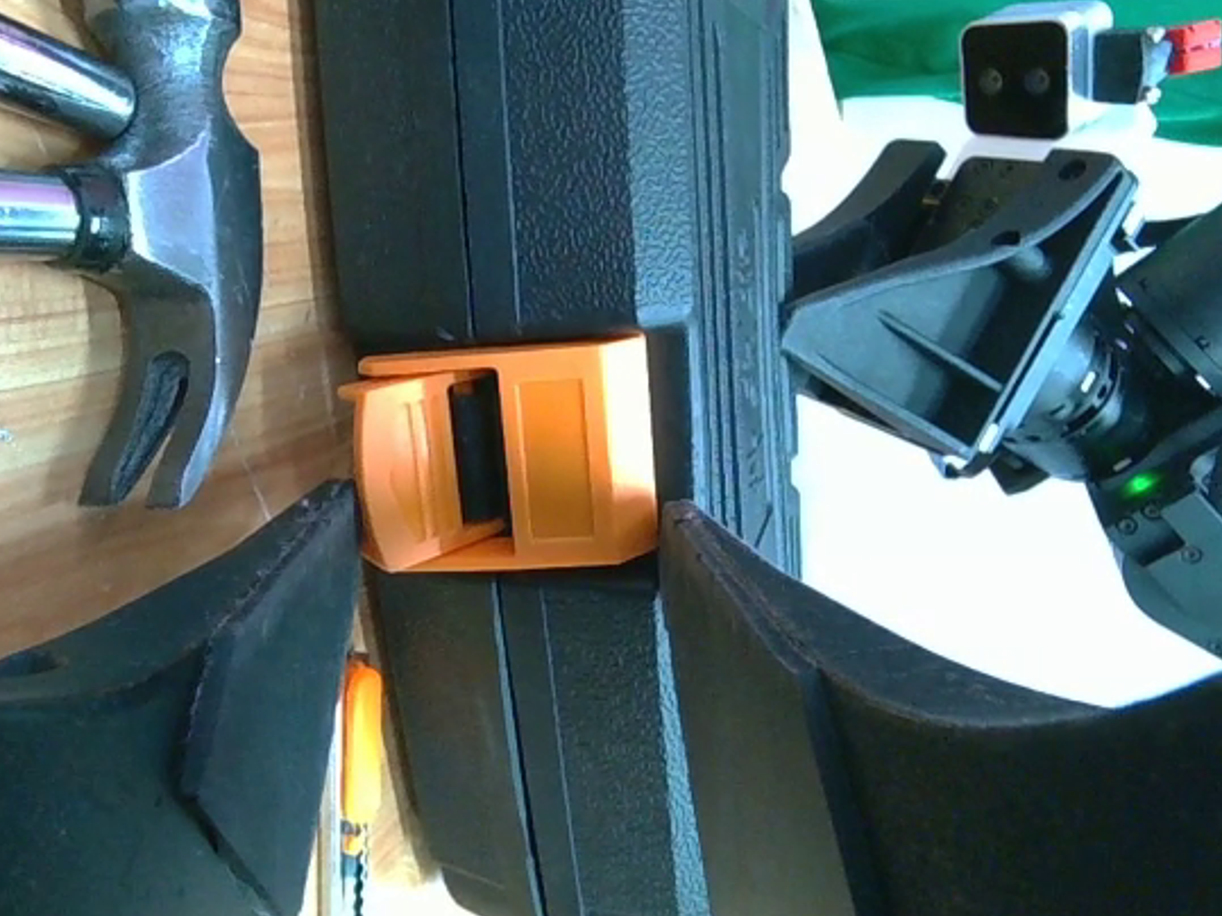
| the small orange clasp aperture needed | 5 centimetres |
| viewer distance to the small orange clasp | 15 centimetres |
